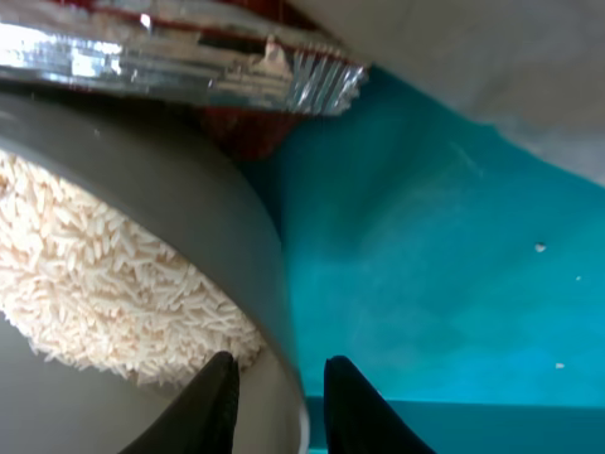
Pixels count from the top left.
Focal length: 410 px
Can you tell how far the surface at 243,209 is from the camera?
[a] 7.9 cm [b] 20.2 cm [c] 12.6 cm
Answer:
a
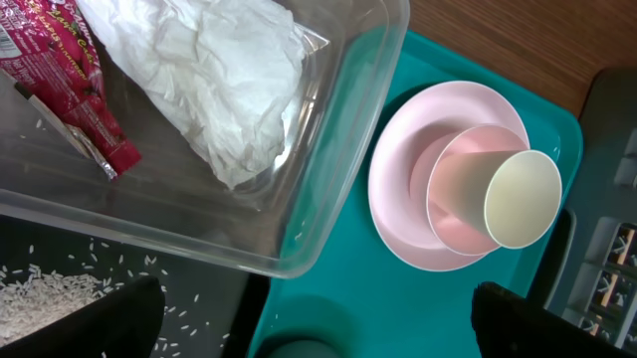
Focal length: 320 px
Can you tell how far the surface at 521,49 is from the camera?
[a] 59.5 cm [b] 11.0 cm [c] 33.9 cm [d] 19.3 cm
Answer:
c
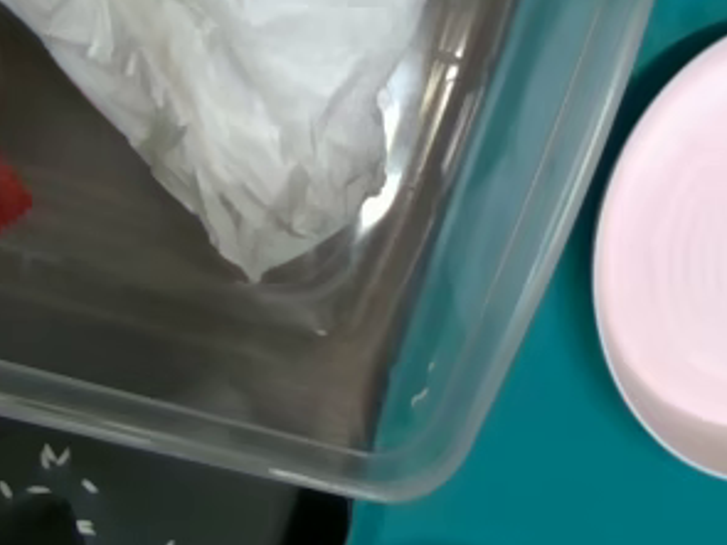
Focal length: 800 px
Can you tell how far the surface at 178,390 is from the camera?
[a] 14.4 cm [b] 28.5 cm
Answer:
b
